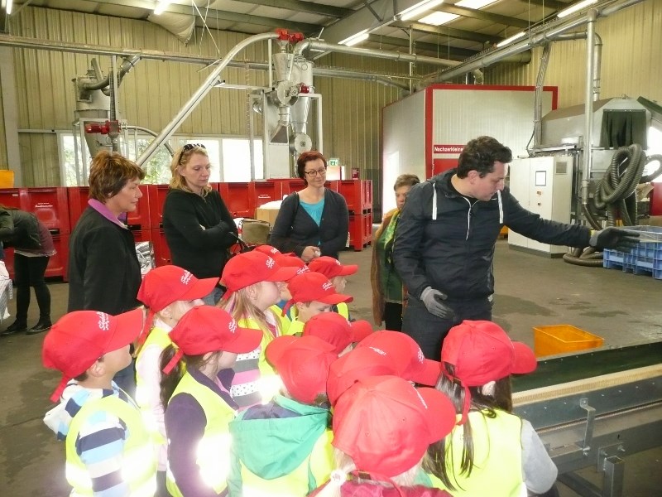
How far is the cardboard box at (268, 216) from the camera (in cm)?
523.0
